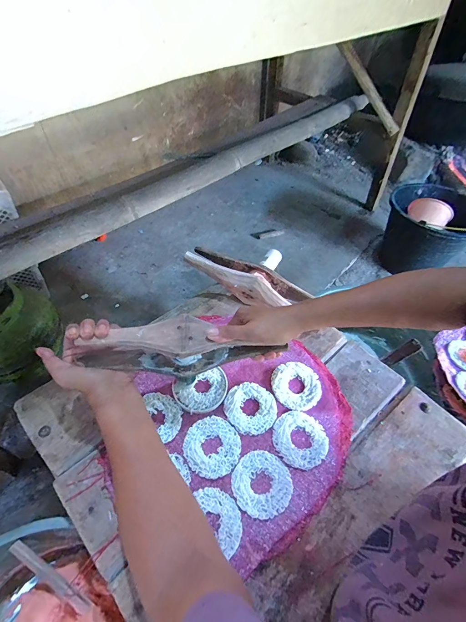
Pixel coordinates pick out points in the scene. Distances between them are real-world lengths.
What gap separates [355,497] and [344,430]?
0.297 feet

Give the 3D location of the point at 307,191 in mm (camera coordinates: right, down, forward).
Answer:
(377, -602, 1543)

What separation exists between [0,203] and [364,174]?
1.690 m

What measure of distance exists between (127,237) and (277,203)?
707mm

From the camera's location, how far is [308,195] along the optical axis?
1.529m

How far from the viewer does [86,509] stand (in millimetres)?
391

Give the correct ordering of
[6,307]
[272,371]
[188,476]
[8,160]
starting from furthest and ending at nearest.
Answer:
[8,160]
[6,307]
[272,371]
[188,476]

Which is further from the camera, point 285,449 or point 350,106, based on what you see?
point 350,106

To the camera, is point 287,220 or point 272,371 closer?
point 272,371

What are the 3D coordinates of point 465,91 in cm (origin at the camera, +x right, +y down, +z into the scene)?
(101.5, -95.9, 133.1)

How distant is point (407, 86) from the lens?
1.067 metres

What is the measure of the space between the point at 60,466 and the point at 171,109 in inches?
49.96

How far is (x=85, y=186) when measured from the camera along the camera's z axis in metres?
1.129

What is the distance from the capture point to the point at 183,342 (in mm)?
386

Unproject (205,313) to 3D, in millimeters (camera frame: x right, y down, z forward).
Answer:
(-54, 4, 603)

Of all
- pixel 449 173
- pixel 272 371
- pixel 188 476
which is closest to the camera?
pixel 188 476

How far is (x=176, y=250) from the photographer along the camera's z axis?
1.216 meters

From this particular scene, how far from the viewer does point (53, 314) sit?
83.3 centimetres

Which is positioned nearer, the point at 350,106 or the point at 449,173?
the point at 350,106

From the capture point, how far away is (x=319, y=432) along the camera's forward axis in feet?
1.527

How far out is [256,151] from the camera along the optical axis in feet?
3.199

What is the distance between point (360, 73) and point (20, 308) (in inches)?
55.40

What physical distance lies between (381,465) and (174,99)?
1.346m
